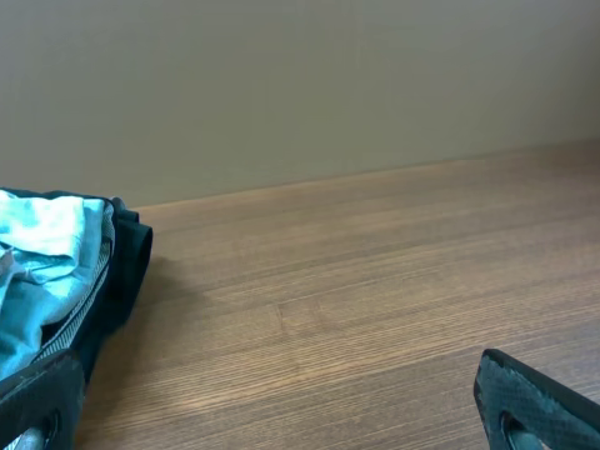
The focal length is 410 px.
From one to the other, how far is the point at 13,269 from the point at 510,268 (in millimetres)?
434

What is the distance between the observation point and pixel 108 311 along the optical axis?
30.8 cm

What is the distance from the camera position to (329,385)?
30.4 cm

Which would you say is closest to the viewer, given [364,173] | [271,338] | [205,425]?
[205,425]

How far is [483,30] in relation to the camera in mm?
604

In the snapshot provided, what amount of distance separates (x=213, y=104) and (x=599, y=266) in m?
0.49

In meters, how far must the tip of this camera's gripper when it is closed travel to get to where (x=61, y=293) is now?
0.22

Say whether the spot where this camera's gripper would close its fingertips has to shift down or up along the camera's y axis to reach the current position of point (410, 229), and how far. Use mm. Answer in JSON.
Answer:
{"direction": "up", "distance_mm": 29}

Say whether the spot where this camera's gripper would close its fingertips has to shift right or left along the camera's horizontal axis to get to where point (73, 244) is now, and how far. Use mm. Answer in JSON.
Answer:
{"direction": "left", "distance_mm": 149}

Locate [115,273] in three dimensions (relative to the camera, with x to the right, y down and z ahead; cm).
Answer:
(-14.8, 3.8, 31.8)

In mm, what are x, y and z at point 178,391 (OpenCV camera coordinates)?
(-92, 126, 302)

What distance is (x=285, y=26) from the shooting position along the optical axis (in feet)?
1.73

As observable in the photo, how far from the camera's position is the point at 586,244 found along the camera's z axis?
0.46 metres

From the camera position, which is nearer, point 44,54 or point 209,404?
point 209,404

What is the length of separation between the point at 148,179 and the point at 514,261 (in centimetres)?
47.5

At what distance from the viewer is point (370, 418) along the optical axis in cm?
28.0

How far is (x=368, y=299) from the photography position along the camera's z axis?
0.39 metres

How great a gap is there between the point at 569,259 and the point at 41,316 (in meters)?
0.48

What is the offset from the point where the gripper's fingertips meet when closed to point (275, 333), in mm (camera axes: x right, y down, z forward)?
(-17, 60, 259)

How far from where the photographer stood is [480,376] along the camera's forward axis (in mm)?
97

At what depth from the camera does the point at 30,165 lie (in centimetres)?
52.0

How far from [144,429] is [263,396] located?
85 millimetres

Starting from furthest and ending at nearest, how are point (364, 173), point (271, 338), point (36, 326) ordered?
1. point (364, 173)
2. point (271, 338)
3. point (36, 326)

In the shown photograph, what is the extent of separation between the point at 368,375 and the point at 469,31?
528 mm

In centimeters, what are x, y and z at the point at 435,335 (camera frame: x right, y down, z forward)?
(11.4, 9.3, 34.6)

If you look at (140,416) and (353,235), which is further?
(353,235)

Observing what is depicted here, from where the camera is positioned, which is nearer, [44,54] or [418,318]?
[418,318]
